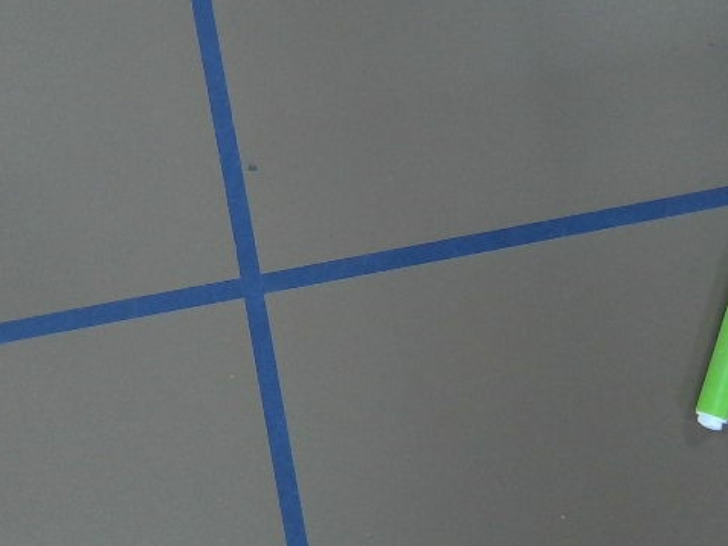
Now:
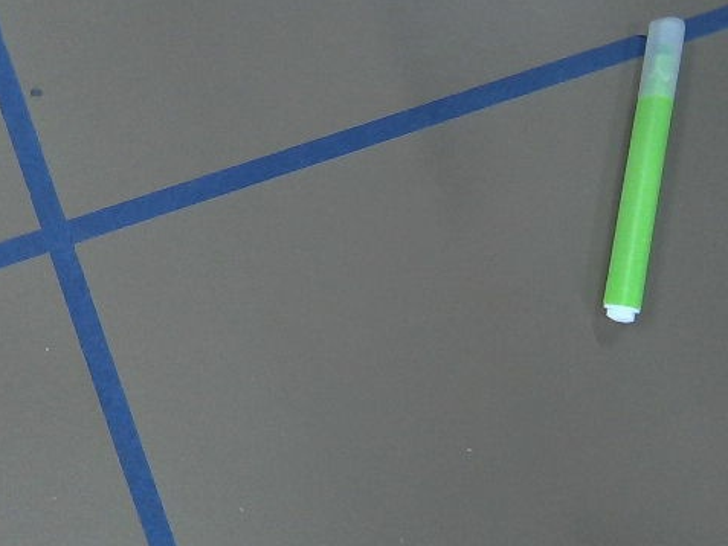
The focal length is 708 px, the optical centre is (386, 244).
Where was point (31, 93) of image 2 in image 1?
[248, 168]
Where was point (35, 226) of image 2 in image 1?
[236, 275]
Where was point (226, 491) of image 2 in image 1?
[357, 518]
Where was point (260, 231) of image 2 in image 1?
[414, 304]
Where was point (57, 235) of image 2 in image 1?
[252, 285]
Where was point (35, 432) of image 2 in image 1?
[212, 443]
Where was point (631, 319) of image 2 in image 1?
[718, 428]
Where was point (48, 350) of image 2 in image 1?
[231, 377]
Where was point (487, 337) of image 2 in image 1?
[592, 423]
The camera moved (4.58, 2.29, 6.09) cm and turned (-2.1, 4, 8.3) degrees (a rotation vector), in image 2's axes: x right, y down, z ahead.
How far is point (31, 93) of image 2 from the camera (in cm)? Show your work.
Match in image 1: (248, 168)
Lens distortion: small
Corrected for the turn = (248, 168) rotated by (2.1, -4, -8.3) degrees = (184, 165)
Parallax in x = 184 − 31 = 153 px
Pixels from centre = 184 − 386 = -202 px
Depth = (focal length × move right − pixels from centre × move ahead) ÷ parallax = (708 × 4.58 − (-202) × 6.09) ÷ 153 = (3242.64 − (-1230.18)) ÷ 153 = 4472.82 ÷ 153 = 29.2 cm
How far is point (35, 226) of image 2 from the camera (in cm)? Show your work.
Match in image 1: (236, 275)
Lens distortion: small
Corrected for the turn = (236, 275) rotated by (2.1, -4, -8.3) degrees = (188, 275)
Parallax in x = 188 − 35 = 153 px
Pixels from centre = 188 − 386 = -198 px
Depth = (focal length × move right − pixels from centre × move ahead) ÷ parallax = (708 × 4.58 − (-198) × 6.09) ÷ 153 = (3242.64 − (-1205.82)) ÷ 153 = 4448.46 ÷ 153 = 29.1 cm
